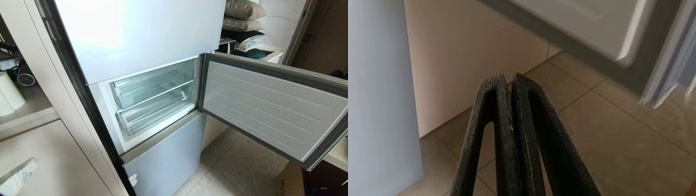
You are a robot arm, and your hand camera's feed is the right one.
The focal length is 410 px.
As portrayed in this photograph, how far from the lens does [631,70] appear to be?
0.449 meters

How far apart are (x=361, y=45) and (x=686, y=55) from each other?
60.6 centimetres

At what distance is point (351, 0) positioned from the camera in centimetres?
71.9

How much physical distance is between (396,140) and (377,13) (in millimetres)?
385

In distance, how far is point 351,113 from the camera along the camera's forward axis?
0.869m

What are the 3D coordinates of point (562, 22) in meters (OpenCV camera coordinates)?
(0.043, -0.087, 0.486)

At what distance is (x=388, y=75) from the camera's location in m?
0.891

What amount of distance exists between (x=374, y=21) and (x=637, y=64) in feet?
1.789

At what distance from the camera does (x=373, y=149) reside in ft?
3.256

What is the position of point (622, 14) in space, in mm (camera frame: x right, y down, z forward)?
(99, -83, 427)

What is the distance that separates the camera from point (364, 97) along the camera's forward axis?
0.871 m

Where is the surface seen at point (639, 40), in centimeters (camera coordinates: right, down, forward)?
(11.5, -5.7, 42.9)

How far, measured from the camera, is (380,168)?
3.467 feet

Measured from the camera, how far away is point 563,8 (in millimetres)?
475

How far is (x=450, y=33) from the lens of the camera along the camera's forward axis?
3.516 ft

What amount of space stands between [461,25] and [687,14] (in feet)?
2.544

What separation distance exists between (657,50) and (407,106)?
0.711 meters
